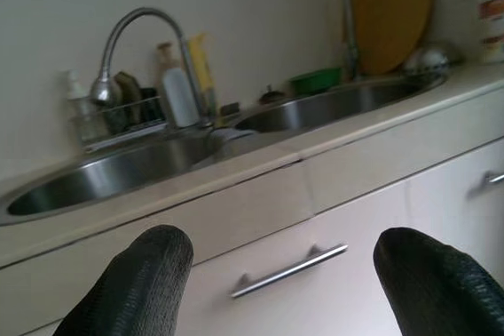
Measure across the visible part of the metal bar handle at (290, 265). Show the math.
True size ≈ 13.8 cm
Opposite edges: (236, 288), (345, 244)
Apparent size = √((345 - 236)² + (288 - 244)²) = 118 px
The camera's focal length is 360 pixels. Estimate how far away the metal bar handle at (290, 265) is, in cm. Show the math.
Depth = focal length × true size / apparent size = 360 × 13.8 / 118 = 42.1 cm
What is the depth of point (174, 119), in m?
0.841
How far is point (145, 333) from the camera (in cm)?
6.5
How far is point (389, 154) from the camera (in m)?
0.450
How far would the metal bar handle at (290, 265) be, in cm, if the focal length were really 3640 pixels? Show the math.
Depth = focal length × true size / apparent size = 3640 × 13.8 / 118 = 425.7 cm
